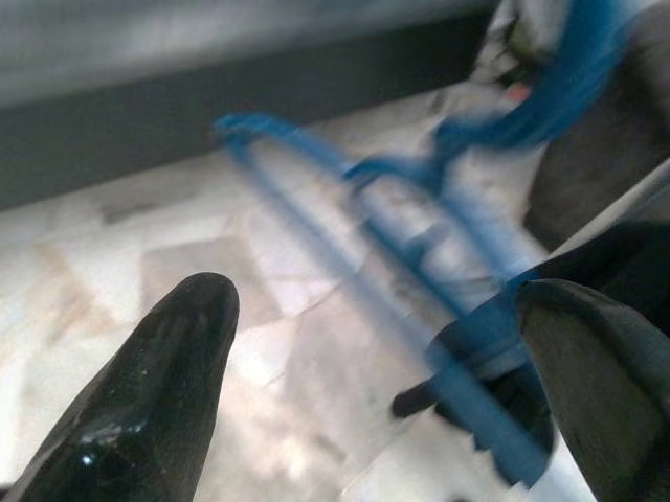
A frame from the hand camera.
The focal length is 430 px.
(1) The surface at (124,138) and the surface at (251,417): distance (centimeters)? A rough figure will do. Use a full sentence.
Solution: The segment joining the surface at (124,138) and the surface at (251,417) has a length of 59 cm.
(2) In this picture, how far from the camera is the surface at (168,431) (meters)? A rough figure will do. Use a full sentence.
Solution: Along the camera's viewing axis, the surface at (168,431) is 0.06 m out.
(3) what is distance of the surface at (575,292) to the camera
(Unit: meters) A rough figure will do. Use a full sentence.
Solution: The range from the camera to the surface at (575,292) is 0.09 m.
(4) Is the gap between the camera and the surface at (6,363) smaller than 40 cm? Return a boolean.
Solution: False
